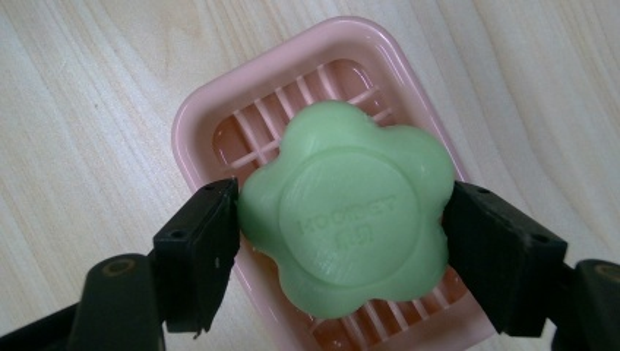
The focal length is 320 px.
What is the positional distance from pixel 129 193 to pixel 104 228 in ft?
0.064

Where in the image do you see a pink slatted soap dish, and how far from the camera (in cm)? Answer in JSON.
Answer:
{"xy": [218, 110], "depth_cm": 10.9}

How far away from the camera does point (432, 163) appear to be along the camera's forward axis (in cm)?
8.6

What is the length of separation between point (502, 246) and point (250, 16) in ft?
0.415

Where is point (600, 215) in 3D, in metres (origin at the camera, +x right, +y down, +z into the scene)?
(0.127, 0.018, 0.138)

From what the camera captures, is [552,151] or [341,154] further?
[552,151]

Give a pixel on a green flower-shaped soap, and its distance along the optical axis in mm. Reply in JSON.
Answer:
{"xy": [344, 209], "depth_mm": 86}

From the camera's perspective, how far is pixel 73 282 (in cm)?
14.1

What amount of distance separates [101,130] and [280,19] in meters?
0.092

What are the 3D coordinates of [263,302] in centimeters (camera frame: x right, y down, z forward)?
(-1.5, 4.3, 10.7)

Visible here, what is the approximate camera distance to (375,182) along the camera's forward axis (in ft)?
0.279

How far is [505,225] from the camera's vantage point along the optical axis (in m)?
0.069

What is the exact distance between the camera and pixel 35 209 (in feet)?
0.458

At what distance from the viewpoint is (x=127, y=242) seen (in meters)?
0.140

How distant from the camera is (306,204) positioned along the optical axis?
3.40 inches

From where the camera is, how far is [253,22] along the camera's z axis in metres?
0.136

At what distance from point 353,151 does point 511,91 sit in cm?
9.6

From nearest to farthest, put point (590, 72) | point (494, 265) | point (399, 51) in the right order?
point (494, 265)
point (399, 51)
point (590, 72)
